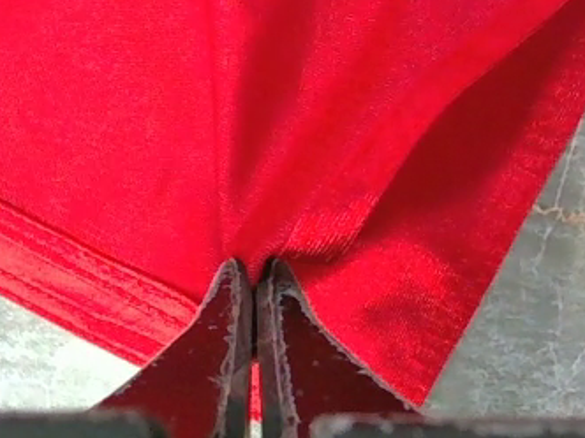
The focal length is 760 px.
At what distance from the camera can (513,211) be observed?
0.509 ft

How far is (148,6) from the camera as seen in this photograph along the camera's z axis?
0.166 metres

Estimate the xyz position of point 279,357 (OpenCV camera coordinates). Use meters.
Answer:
(-0.002, 0.017, 0.096)

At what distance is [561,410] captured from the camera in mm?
165

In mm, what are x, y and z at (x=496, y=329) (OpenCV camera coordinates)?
(43, 24, 165)

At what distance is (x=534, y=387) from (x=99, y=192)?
0.105m

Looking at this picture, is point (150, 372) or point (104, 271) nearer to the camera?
point (150, 372)

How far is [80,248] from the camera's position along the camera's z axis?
0.584 feet

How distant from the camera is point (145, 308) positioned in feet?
0.580

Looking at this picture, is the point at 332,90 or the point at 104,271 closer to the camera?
the point at 332,90

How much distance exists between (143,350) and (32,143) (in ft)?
0.183

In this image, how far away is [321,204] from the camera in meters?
0.150

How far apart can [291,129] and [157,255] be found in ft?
0.145

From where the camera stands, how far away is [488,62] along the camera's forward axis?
0.146 metres

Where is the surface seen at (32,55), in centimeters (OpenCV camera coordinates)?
(-6.1, -3.8, 17.4)

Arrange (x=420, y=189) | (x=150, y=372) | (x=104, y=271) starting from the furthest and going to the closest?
(x=104, y=271) → (x=420, y=189) → (x=150, y=372)

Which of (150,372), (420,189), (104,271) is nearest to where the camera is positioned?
(150,372)

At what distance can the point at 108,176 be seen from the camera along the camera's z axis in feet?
0.569

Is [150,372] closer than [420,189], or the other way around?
[150,372]

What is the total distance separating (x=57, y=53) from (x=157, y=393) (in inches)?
4.45

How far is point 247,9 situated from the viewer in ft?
0.501

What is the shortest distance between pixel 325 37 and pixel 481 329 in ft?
0.231
